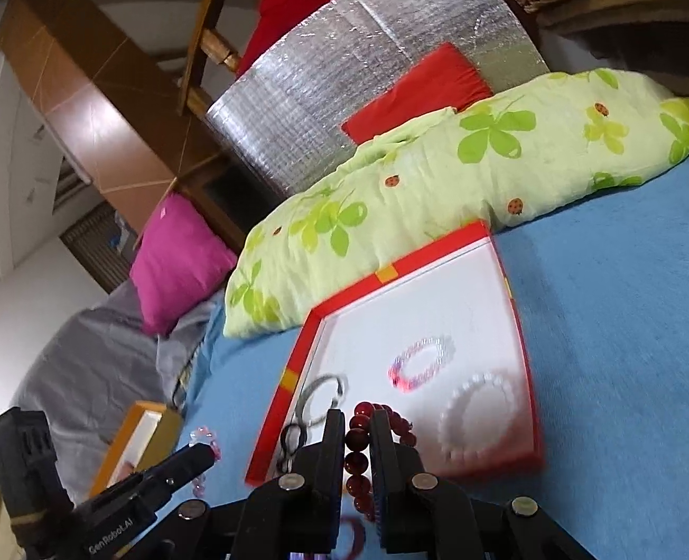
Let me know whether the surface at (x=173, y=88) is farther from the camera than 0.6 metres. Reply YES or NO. YES
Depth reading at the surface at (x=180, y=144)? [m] about 0.992 metres
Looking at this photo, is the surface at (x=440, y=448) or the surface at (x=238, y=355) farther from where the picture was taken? the surface at (x=238, y=355)
